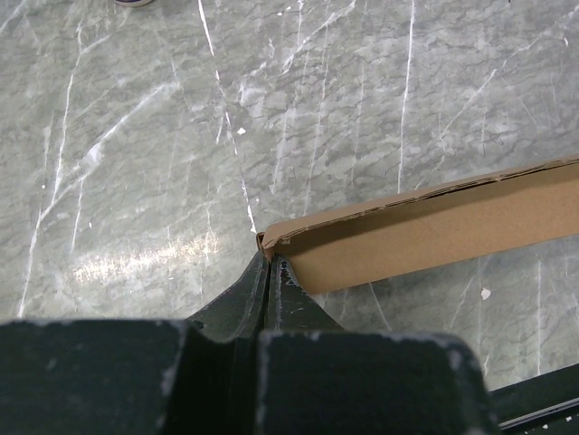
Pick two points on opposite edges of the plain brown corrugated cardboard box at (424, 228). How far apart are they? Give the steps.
Physical span ≈ 3.3 cm
Edge pixels: (416, 191), (433, 266)
Span in pixels = √((433 − 416)² + (266 − 191)²) = 77 px
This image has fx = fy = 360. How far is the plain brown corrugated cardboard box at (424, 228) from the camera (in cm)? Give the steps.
Distance = focal length × physical span / span in pixels = 360 × 3.3 / 77 = 15.4 cm
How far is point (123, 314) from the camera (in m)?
0.27
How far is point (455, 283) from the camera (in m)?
0.29
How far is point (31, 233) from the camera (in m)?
0.27
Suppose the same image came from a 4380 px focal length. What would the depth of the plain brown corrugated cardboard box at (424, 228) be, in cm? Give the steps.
Distance = focal length × physical span / span in pixels = 4380 × 3.3 / 77 = 187.7 cm
